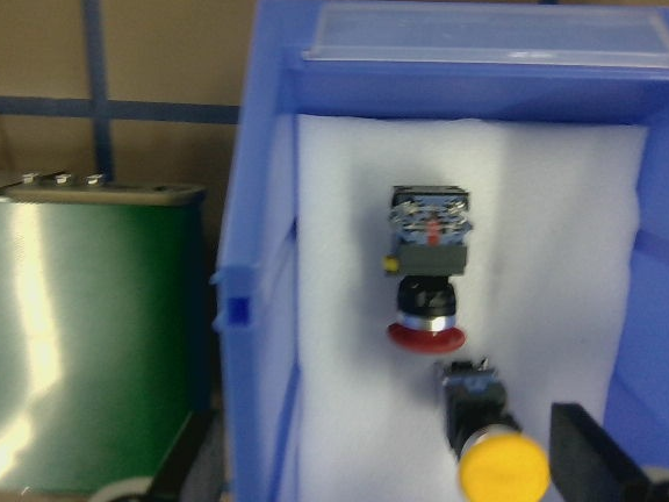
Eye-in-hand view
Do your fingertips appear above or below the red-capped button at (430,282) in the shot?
below

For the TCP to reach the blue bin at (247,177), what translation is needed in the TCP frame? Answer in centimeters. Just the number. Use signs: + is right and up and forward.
-4.4, 7.0, 3.3

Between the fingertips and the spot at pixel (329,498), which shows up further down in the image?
the spot at pixel (329,498)

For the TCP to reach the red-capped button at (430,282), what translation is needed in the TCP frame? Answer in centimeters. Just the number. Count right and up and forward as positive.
2.9, 1.8, 9.9

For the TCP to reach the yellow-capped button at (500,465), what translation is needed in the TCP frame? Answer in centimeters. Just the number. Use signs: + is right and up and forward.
5.3, -4.9, 5.8

